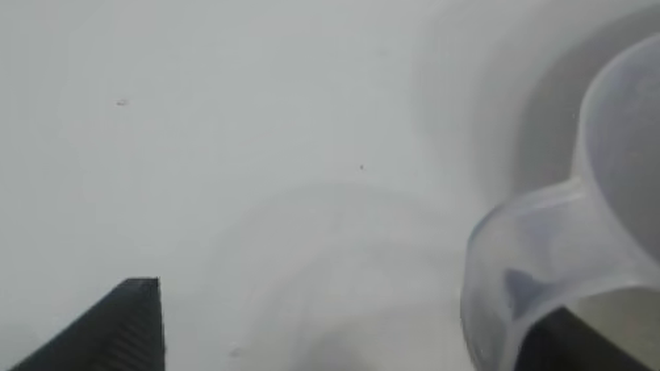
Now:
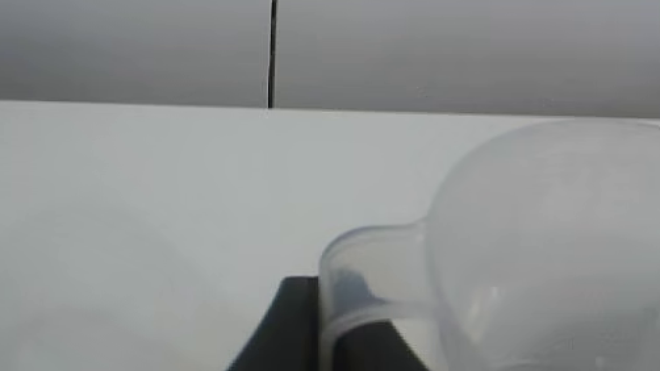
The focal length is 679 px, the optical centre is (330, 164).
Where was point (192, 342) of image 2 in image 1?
[117, 234]
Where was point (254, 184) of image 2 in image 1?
[137, 40]
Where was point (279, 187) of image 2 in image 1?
[170, 33]
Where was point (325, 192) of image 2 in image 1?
[231, 21]
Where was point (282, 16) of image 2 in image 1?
out of view
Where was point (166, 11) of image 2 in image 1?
out of view
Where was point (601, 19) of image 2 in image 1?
out of view
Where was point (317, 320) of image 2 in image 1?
on the gripper
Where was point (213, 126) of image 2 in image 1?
out of view
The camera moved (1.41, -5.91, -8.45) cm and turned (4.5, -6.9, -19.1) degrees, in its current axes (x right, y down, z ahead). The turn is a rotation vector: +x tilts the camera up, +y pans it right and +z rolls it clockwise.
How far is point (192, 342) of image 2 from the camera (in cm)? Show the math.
Match in image 1: (117, 234)
Lens distortion: small
With the camera's turn undone = (117, 234) rotated by (-4.5, 6.9, 19.1) degrees = (182, 226)
Shift in y = 226 − 342 = -116 px
Pixels from centre = 226 − 164 = 62 px
Depth = (focal length × move down − pixels from centre × move ahead) / shift = (679 × (-5.91) − 62 × (-8.45)) / (-116) = (-4012.89 − (-523.9)) / (-116) = -3488.99 / (-116) = 30.1 cm
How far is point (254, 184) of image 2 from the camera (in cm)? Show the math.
Match in image 1: (137, 40)
Lens distortion: small
With the camera's turn undone = (137, 40) rotated by (-4.5, 6.9, 19.1) degrees = (264, 55)
Shift in y = 55 − 184 = -129 px
Pixels from centre = 55 − 164 = -109 px
Depth = (focal length × move down − pixels from centre × move ahead) / shift = (679 × (-5.91) − (-109) × (-8.45)) / (-129) = (-4012.89 − 921.05) / (-129) = -4933.94 / (-129) = 38.2 cm
